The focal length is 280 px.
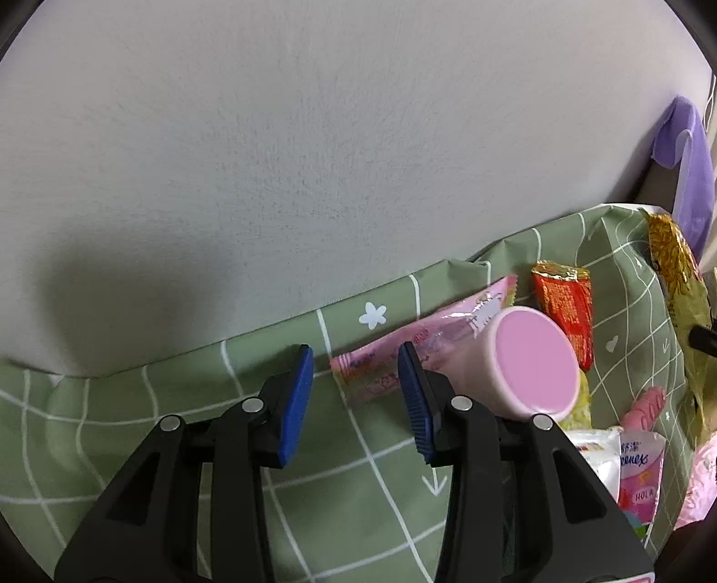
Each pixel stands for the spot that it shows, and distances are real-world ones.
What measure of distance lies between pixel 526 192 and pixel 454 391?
86mm

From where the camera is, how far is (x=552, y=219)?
128 millimetres

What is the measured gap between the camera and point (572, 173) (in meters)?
0.098

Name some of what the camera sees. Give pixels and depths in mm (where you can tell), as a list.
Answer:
- pink wrapper [379,363]: 118 mm
- pink cup [525,363]

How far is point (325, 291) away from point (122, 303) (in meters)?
0.072

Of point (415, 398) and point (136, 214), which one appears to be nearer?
point (136, 214)

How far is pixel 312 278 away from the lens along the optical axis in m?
0.094

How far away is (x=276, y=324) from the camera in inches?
4.21

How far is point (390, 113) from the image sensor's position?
0.053m

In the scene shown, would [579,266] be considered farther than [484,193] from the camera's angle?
Yes

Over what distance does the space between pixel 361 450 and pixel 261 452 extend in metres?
0.053

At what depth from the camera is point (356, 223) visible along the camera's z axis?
8.1cm

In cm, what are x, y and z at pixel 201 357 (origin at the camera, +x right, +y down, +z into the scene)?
(-6.4, 2.7, 9.9)

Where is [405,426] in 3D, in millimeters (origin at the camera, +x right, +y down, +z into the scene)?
(21, 59, 111)

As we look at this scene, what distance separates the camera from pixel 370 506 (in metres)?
0.088

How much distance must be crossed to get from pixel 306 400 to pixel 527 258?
0.125 m

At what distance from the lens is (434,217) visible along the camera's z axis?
9.1 cm

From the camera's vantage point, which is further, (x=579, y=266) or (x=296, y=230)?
(x=579, y=266)
